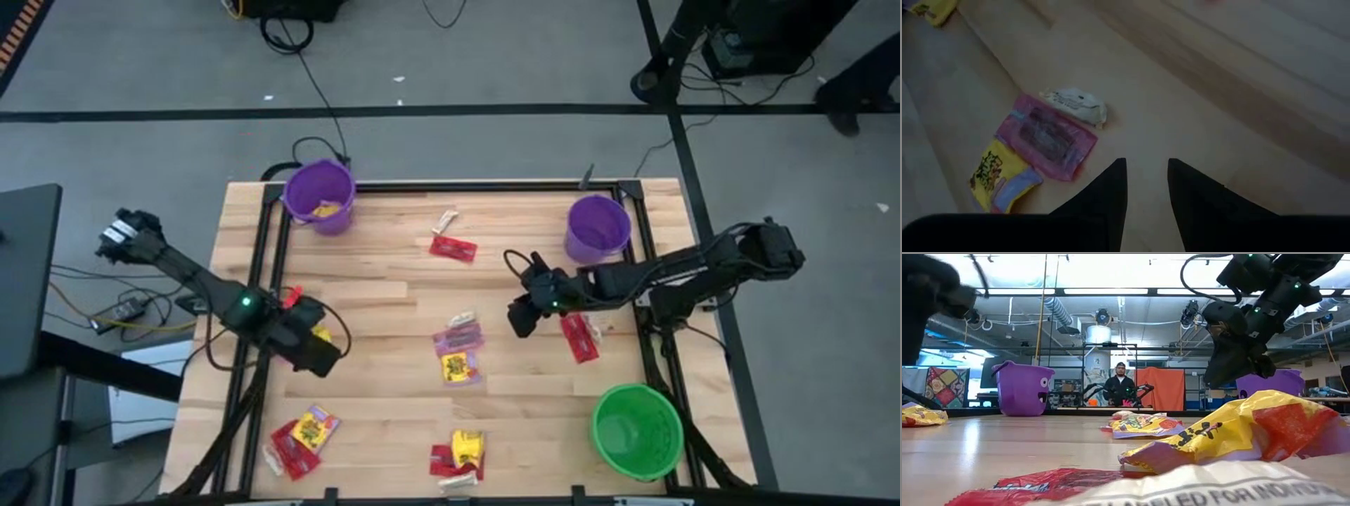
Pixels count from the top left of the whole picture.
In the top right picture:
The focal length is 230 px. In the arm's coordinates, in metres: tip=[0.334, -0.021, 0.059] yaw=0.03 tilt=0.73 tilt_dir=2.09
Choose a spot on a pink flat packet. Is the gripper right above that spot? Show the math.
Pink flat packet: at (1045, 142)
Where the gripper would land: (1178, 176)
Gap right in the picture ≈ -0.122 m
Gap up in the picture ≈ 0.032 m
Picture right, in the arm's axes = (cos(yaw), sin(yaw)) = (cos(0.03), sin(0.03)) = (1.000, 0.030)
Picture up, in the arm's axes = (-sin(yaw), cos(yaw)) = (-0.030, 1.000)
Move = gap right × picture right + gap up × picture up = -0.122 × (1.000, 0.030) + 0.032 × (-0.030, 1.000) = (-0.123, 0.028) m
Goal = tip + move = (0.334, -0.021) + (-0.123, 0.028) = (0.211, 0.007) m
Length of the move = √((-0.123)² + 0.028²) = 0.126 m
Lined up (within 0.02 m)? 0.126 ≥ 0.02, so no
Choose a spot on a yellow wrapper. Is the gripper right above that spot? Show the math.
Yellow wrapper: at (996, 178)
Where the gripper would land: (1178, 176)
Gap right in the picture ≈ -0.162 m
Gap up in the picture ≈ -0.001 m
Picture right, in the arm's axes = (cos(yaw), sin(yaw)) = (cos(0.03), sin(0.03)) = (1.000, 0.030)
Picture up, in the arm's axes = (-sin(yaw), cos(yaw)) = (-0.030, 1.000)
Move = gap right × picture right + gap up × picture up = -0.162 × (1.000, 0.030) + (-0.001) × (-0.030, 1.000) = (-0.162, -0.006) m
Goal = tip + move = (0.334, -0.021) + (-0.162, -0.006) = (0.172, -0.027) m
Length of the move = √((-0.162)² + (-0.006)²) = 0.162 m
Lined up (within 0.02 m)? 0.162 ≥ 0.02, so no
